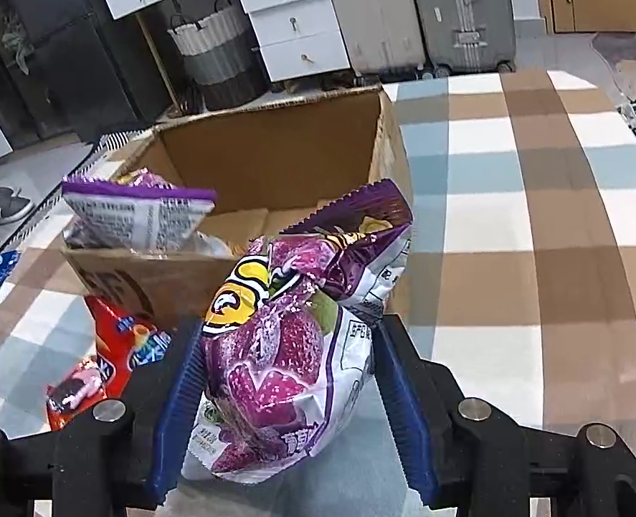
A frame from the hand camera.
<question>the depth at the spot at (586, 402), in meters? Reply in plain English.</question>
<answer>The depth is 0.194 meters.</answer>
<question>What's the distance between the spot at (198, 287) and the spot at (609, 137), in meters? Reply in plain English.</question>
<answer>Around 0.379 meters.</answer>
<question>how far past the spot at (305, 368) is the spot at (298, 64), depth-wise
Use meters. Reply in plain English.</question>
<answer>It's 1.562 meters deeper.</answer>
<question>Give the depth of the spot at (198, 287) relative to the camera. Use meters. Reply in plain English.</question>
<answer>0.223 meters from the camera.</answer>
